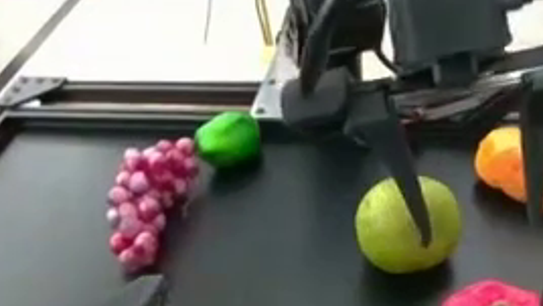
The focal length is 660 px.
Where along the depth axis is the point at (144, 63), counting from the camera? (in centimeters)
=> Approx. 238.6 centimeters
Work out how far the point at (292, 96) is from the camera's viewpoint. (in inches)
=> Approx. 14.2 inches
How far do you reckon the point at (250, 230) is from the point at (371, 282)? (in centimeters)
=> Approx. 12.0 centimeters
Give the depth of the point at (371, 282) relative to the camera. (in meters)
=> Approx. 0.502 meters
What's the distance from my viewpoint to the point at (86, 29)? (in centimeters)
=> Approx. 265.4 centimeters
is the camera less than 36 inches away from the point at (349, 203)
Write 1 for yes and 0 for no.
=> 1
